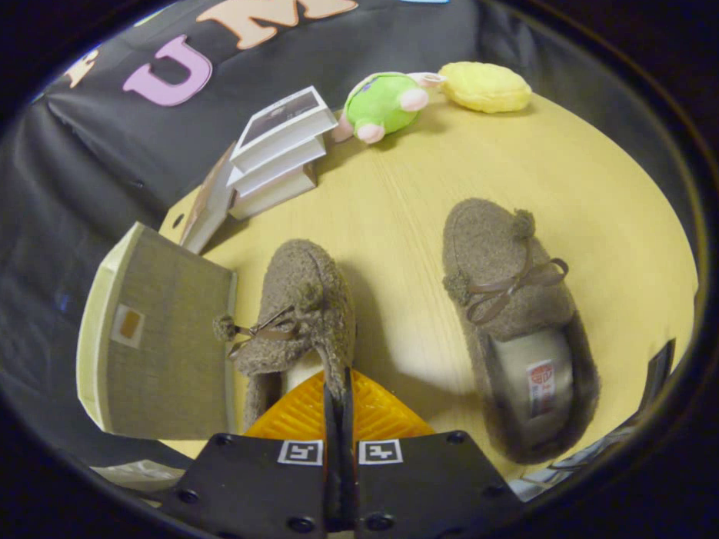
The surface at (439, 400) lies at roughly 17.6 centimetres from the camera.
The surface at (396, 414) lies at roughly 9.2 centimetres from the camera.
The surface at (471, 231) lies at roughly 17.5 centimetres from the camera.
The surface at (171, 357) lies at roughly 18.6 centimetres from the camera.
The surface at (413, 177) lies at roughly 30.5 centimetres from the camera.
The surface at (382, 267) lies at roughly 25.8 centimetres from the camera.
